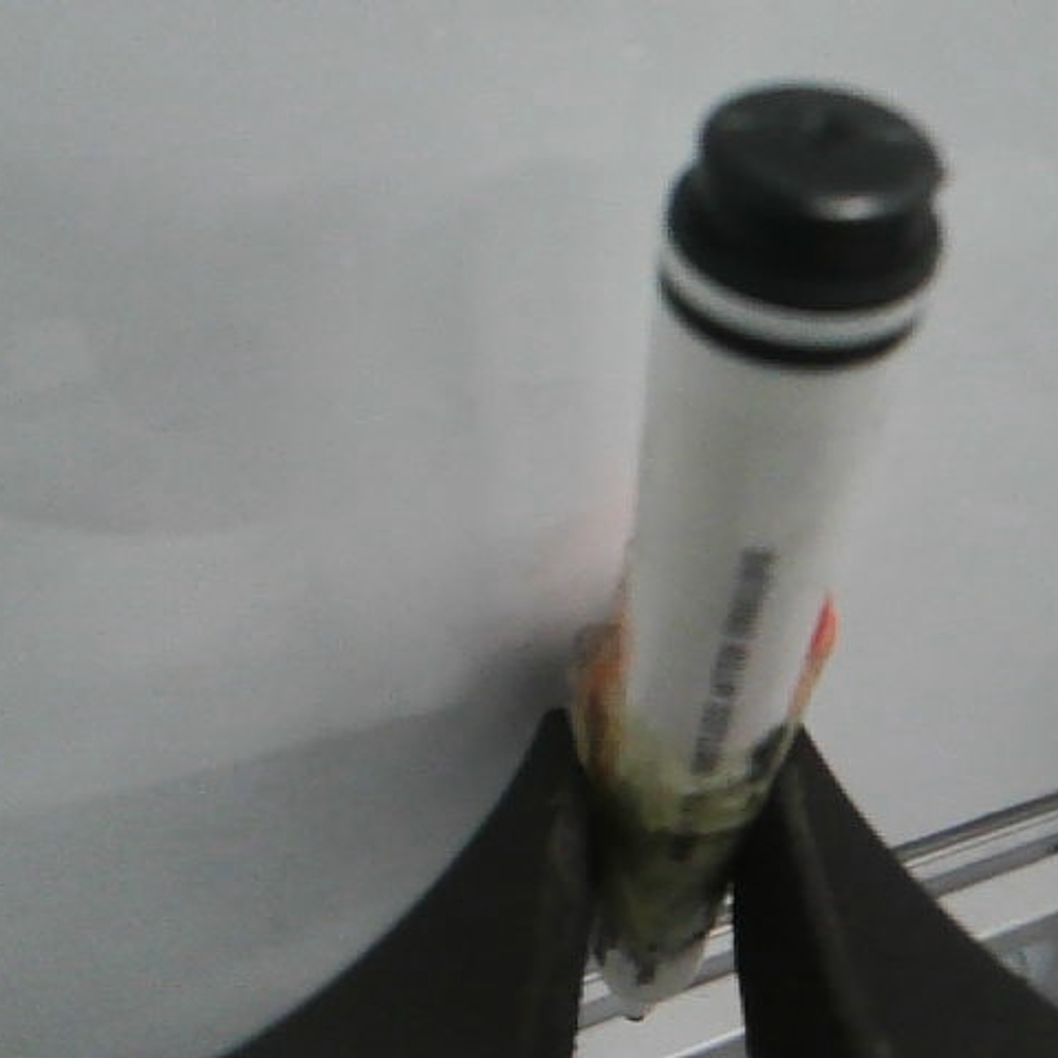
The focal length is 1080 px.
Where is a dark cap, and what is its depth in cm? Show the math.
Location: (803, 199)
Edges: (673, 193), (931, 201)
Apparent size = √((931 - 673)² + (201 - 193)²) = 258 px
True size ≈ 1.3 cm
Distance from the camera = focal length × true size / apparent size = 1080 × 1.3 / 258 = 5.4 cm
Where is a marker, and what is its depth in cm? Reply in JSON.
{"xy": [799, 254], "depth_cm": 5.2}
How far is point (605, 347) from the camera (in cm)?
9.5
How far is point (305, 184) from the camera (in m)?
0.076
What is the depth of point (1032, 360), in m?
0.119
